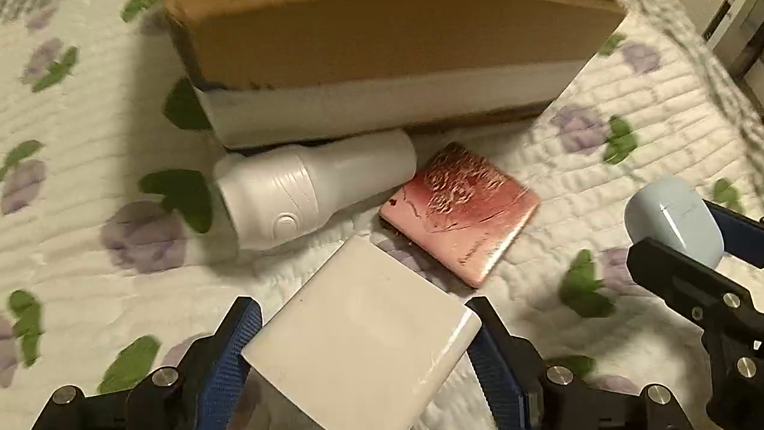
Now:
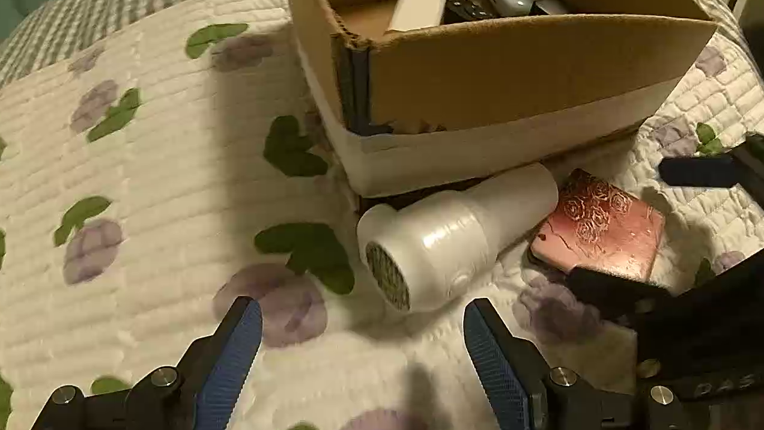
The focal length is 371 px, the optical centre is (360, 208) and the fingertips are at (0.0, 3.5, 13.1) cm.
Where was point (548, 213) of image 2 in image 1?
[405, 180]
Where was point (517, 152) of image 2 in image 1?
[369, 117]
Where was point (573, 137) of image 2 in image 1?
[439, 109]
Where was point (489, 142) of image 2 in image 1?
[330, 104]
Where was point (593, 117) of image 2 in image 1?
[459, 91]
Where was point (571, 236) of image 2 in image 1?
[423, 205]
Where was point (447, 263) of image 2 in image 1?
[271, 208]
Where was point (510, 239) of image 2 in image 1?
[355, 199]
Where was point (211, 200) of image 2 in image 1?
[113, 147]
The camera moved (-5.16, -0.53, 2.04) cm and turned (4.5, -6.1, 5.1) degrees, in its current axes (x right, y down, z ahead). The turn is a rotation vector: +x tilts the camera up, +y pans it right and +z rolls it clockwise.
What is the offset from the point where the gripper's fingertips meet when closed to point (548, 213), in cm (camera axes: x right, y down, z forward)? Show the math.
In image 1: (405, 180)
Lens distortion: too large to triangulate
Depth ≈ 16.6 cm
Right of the camera ≈ 9.3 cm
Down from the camera ≈ 0.2 cm
Offset = (right, down, depth) − fingertips = (9.3, 0.2, 16.6) − (0.0, 3.5, 13.1) = (9.3, -3.3, 3.5) cm
Between the fingers? no
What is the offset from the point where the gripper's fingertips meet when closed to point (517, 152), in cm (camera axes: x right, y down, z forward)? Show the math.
In image 1: (369, 117)
Lens distortion: too large to triangulate
Depth ≈ 15.4 cm
Right of the camera ≈ 7.0 cm
Down from the camera ≈ -2.5 cm
Offset = (right, down, depth) − fingertips = (7.0, -2.5, 15.4) − (0.0, 3.5, 13.1) = (7.0, -6.0, 2.3) cm
Between the fingers? no
